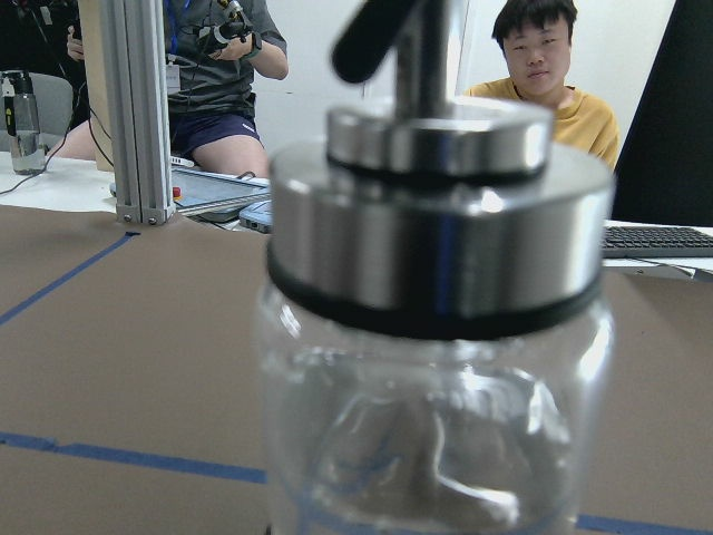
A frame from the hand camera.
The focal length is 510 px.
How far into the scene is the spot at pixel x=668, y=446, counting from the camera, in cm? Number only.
35.3
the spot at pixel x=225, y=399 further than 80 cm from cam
No
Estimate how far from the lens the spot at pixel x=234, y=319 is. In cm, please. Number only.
46.5
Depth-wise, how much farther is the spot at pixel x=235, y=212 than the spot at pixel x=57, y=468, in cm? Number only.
68.9
